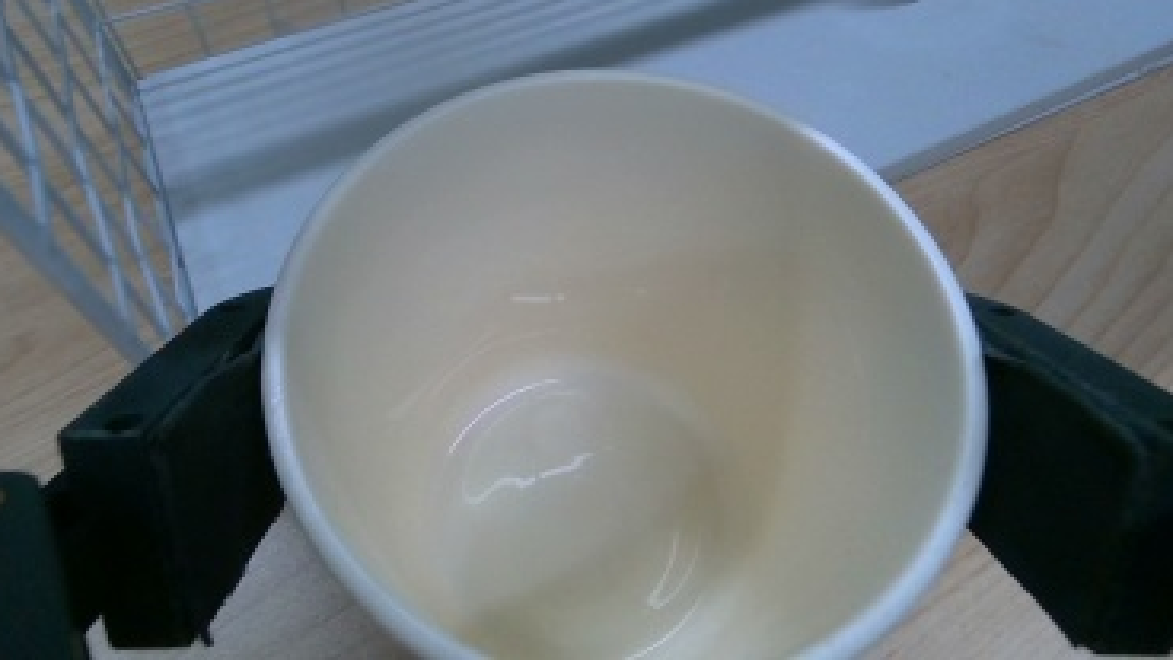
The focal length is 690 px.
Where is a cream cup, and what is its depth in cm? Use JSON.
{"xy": [623, 374], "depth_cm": 12.8}
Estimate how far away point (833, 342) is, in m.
0.09
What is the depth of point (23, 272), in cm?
21.1
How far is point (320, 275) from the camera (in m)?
0.08
